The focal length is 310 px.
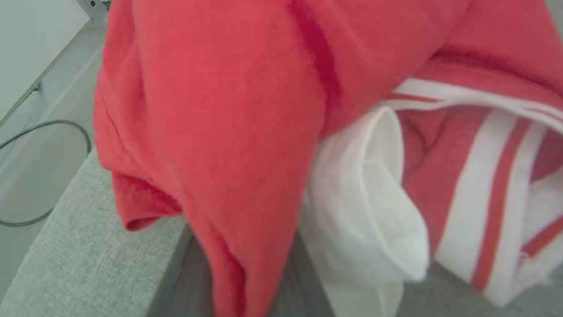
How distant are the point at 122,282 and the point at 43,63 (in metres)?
0.696

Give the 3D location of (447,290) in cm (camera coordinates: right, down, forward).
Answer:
(5.4, 4.3, 10.8)

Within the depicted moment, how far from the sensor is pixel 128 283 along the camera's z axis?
0.124m

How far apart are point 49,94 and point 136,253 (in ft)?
2.430

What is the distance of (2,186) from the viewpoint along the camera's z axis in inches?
21.39

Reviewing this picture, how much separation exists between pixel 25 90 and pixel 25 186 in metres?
0.210

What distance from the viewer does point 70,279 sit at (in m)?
0.131

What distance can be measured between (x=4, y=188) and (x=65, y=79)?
294 millimetres

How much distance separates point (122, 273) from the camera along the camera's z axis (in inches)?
5.00

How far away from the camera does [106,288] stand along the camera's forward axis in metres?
0.125

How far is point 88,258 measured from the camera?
0.438ft

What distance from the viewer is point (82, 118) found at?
620 mm

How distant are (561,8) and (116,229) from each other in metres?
0.243

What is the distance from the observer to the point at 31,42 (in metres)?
0.547

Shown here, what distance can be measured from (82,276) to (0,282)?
0.517m

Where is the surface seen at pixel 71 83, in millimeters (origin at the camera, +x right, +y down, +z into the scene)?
(-526, -190, 686)

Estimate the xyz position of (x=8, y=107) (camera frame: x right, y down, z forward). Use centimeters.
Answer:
(-57.0, -10.8, 54.7)

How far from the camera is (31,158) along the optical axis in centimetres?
57.5
